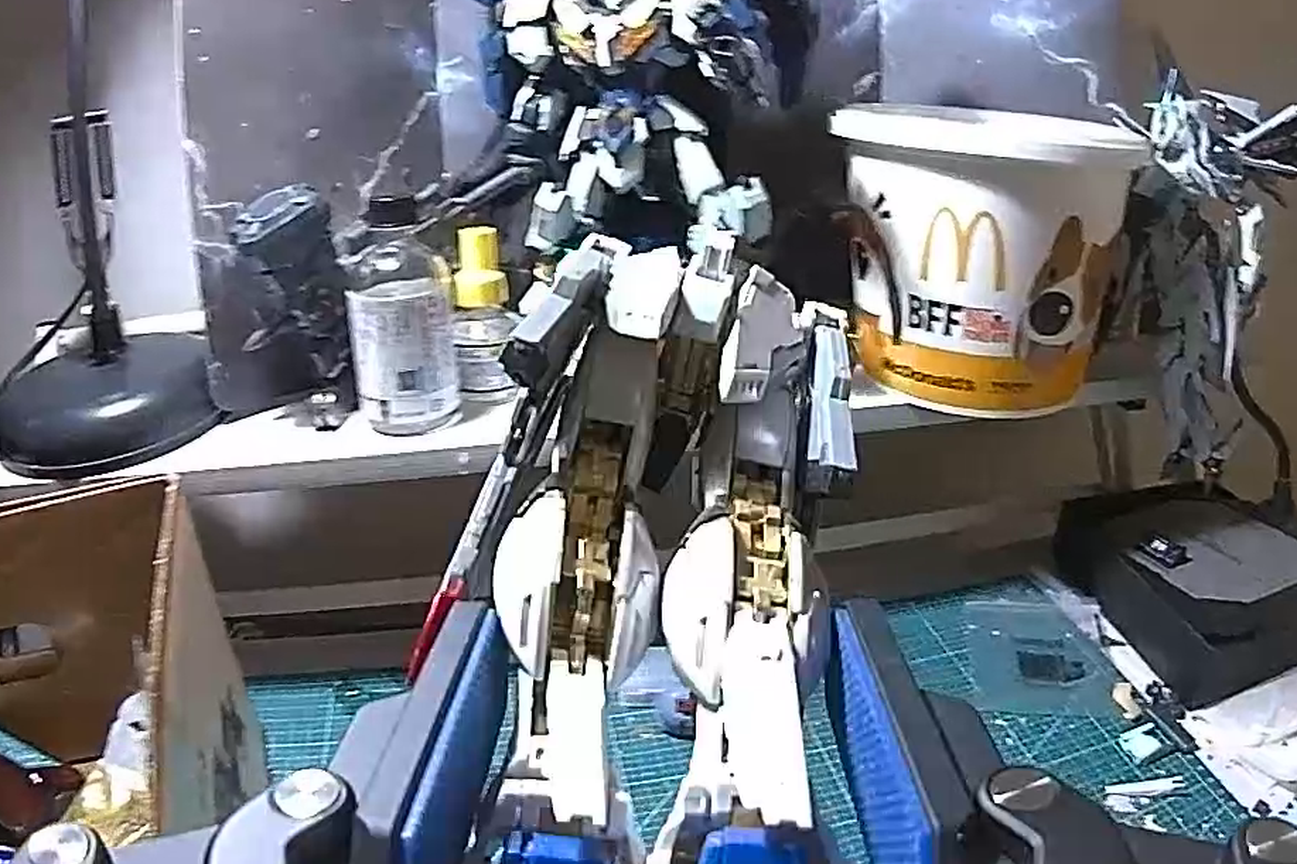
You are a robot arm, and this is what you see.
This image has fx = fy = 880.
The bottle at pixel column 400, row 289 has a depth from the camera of 390 mm.
